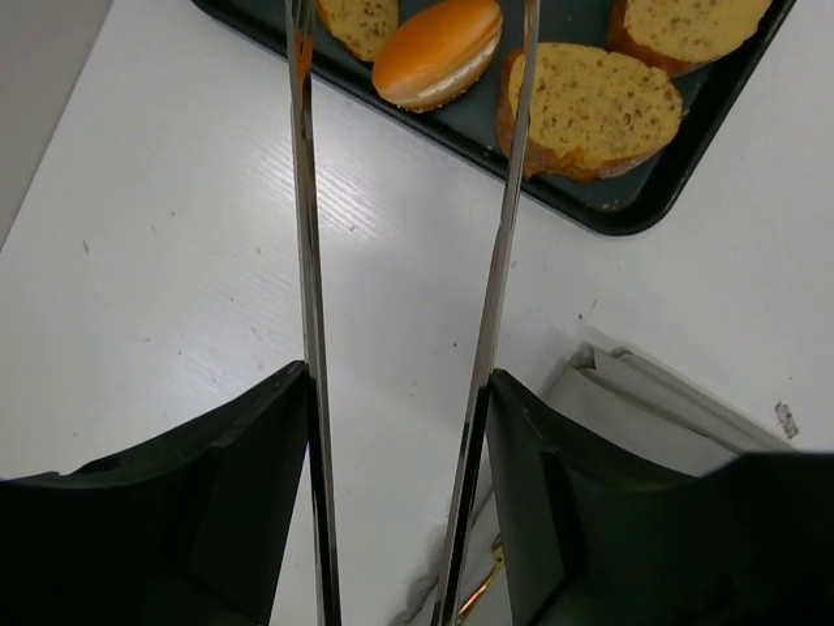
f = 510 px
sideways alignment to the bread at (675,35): Right: 16 cm
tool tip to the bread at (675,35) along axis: 24 cm
